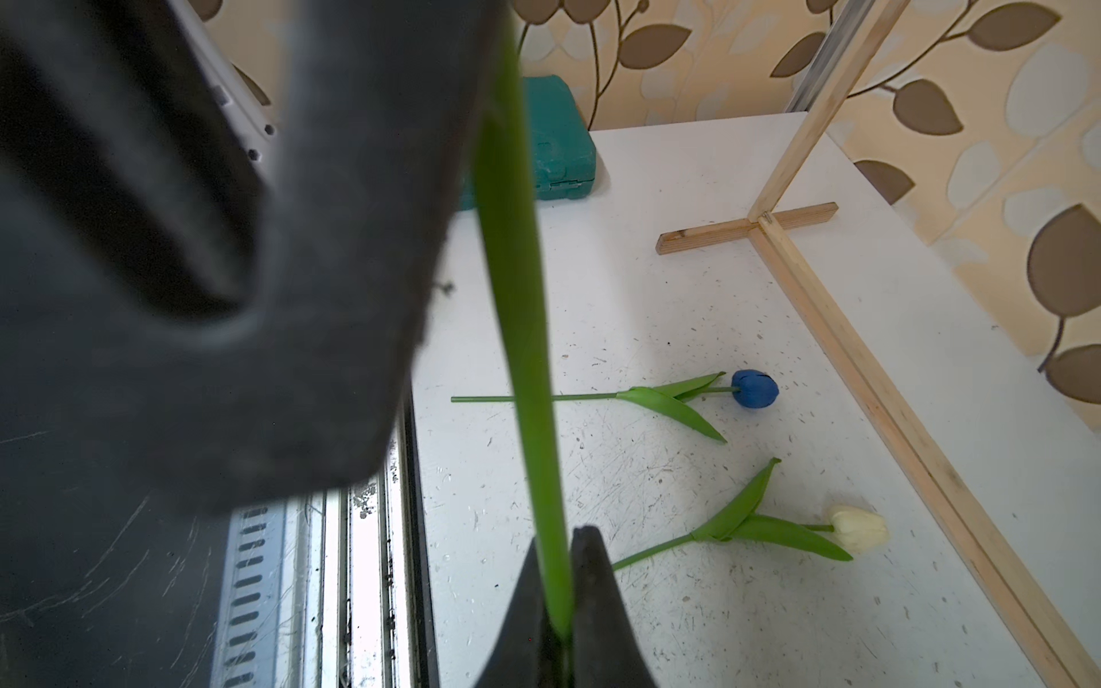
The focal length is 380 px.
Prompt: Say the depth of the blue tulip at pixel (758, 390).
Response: Approximately 0.375 metres.

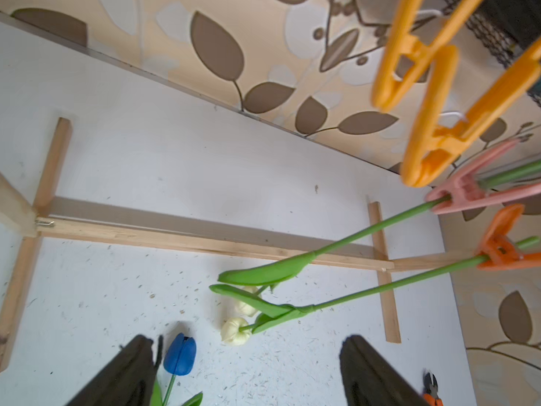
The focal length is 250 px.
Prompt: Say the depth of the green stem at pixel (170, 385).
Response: Approximately 0.304 metres.

